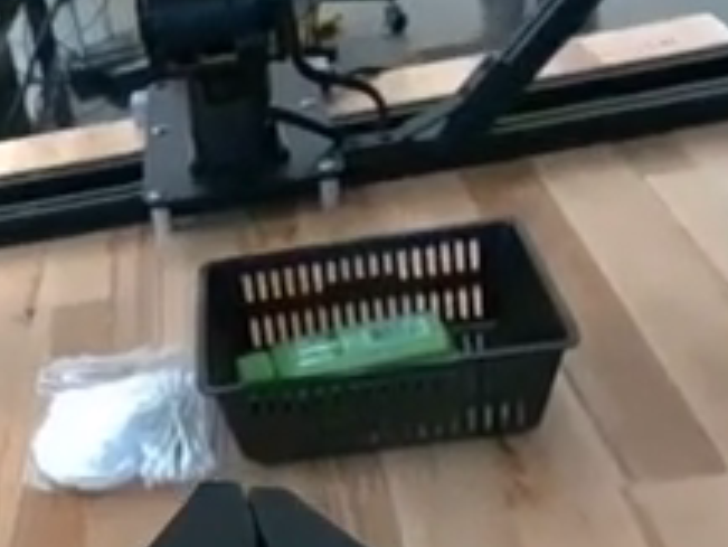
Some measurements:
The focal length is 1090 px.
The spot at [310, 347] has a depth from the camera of 52.0 cm.
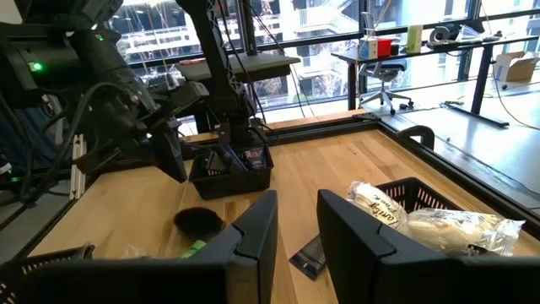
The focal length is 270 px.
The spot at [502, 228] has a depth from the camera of 26.9 cm.
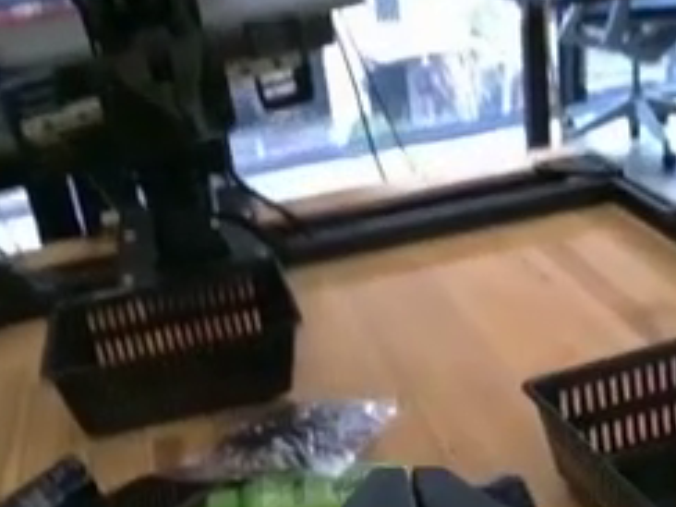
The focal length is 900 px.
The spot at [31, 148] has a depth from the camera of 53.9 cm.
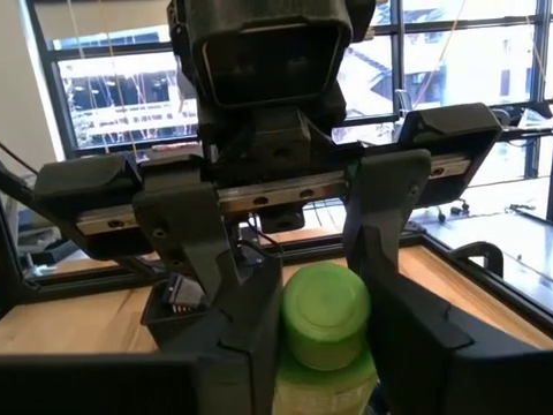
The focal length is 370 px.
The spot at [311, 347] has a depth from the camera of 8.6 cm.
